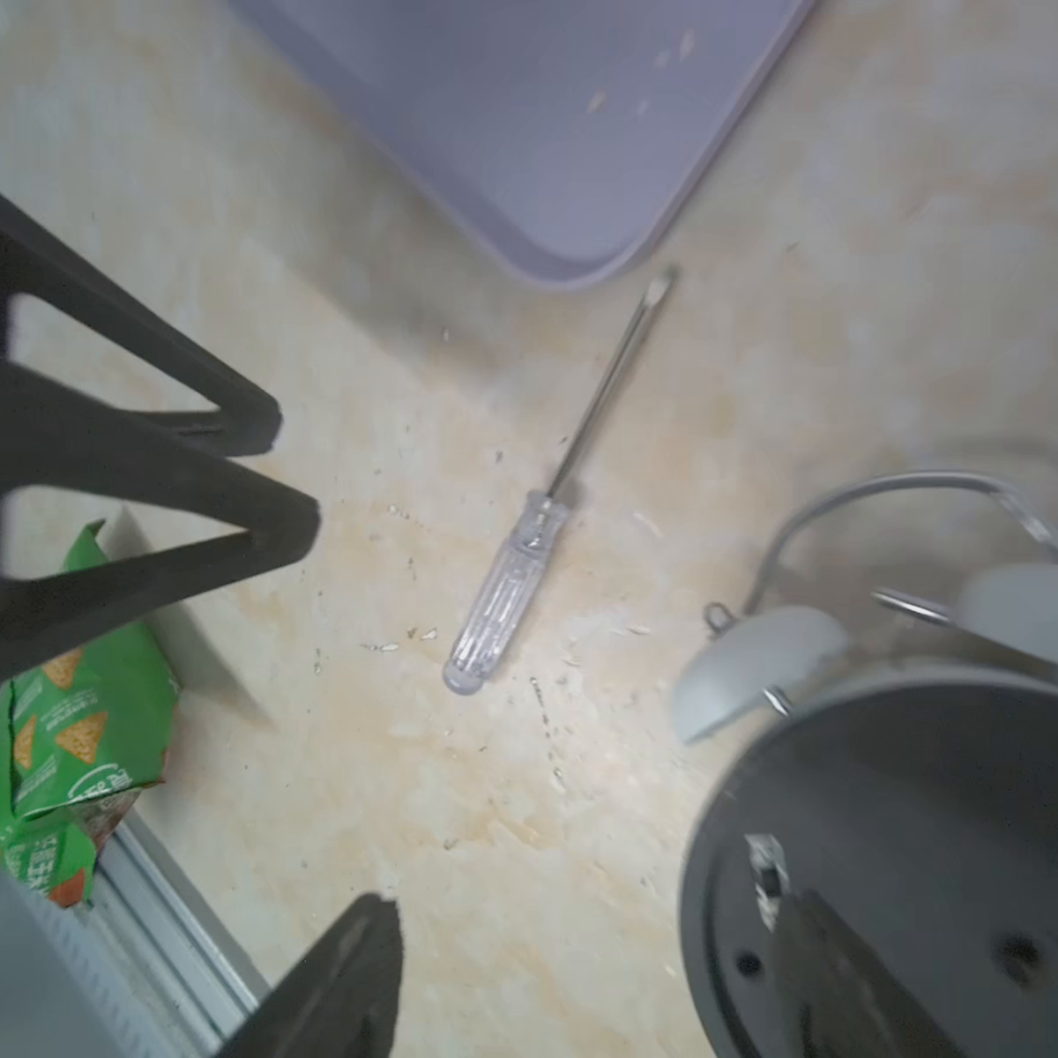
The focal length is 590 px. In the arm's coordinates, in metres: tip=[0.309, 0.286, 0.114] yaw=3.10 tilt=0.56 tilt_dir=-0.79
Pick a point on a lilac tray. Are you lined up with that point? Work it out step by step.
Lilac tray: at (556, 115)
Spot straight below the gripper: (723, 707)
Gap right in the picture ≈ -0.052 m
Gap up in the picture ≈ 0.169 m
Picture right, in the arm's axes = (cos(yaw), sin(yaw)) = (cos(3.10), sin(3.10)) = (-0.999, 0.042)
Picture up, in the arm's axes = (-sin(yaw), cos(yaw)) = (-0.042, -0.999)
Move = gap right × picture right + gap up × picture up = -0.052 × (-0.999, 0.042) + 0.169 × (-0.042, -0.999) = (0.045, -0.171) m
Goal = tip + move = (0.309, 0.286) + (0.045, -0.171) = (0.354, 0.115) m
Length of the move = √(0.045² + (-0.171)²) = 0.177 m
Lined up (within 0.02 m)? 0.177 ≥ 0.02, so no
